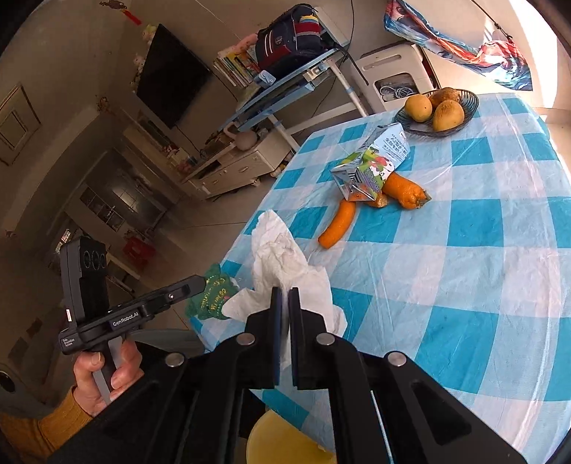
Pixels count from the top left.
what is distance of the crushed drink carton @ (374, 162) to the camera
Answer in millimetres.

Roughly 217 millimetres.

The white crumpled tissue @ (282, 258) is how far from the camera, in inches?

Its depth is about 5.4 inches.

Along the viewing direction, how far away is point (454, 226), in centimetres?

Somewhere near 16.4 centimetres.

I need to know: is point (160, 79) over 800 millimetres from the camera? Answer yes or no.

Yes

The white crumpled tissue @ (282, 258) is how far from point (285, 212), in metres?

Best guess: 0.241 metres.

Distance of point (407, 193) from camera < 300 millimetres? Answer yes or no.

Yes

